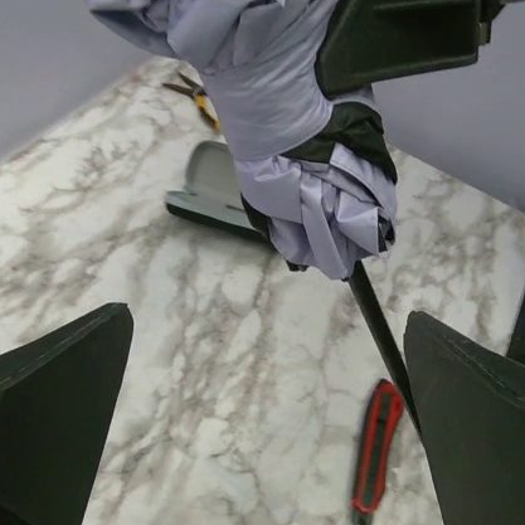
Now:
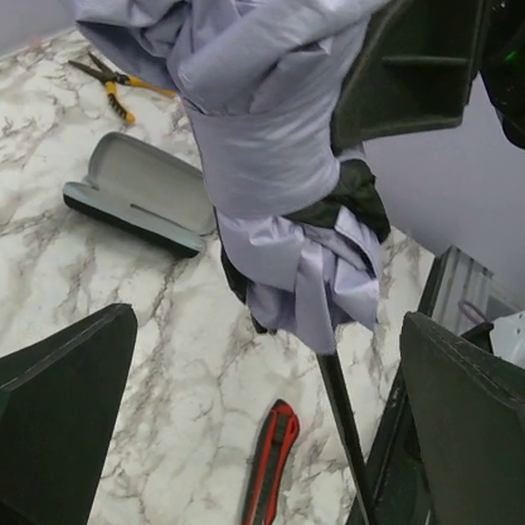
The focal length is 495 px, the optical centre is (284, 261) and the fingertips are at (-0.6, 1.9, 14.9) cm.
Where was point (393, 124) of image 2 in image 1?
[394, 67]
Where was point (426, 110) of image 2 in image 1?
[437, 52]
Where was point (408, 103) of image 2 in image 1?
[416, 48]
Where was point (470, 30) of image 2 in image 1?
out of view
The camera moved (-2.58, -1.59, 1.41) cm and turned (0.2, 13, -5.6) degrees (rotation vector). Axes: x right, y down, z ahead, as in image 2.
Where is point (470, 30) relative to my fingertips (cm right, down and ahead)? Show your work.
Same point in image 1: out of view, so can't triangulate
Depth by eye ≈ 18.1 cm
Right of the camera = (x - centre x) × depth / focal length = (470 - 284) × 18.1 / 495 = 6.8 cm
Down from the camera = (y - centre y) × depth / focal length = (30 - 261) × 18.1 / 495 = -8.4 cm
Offset = (right, down, depth) - fingertips = (6.8, -8.4, 18.1) - (-0.6, 1.9, 14.9) = (7.4, -10.3, 3.2) cm
Between the fingers? no
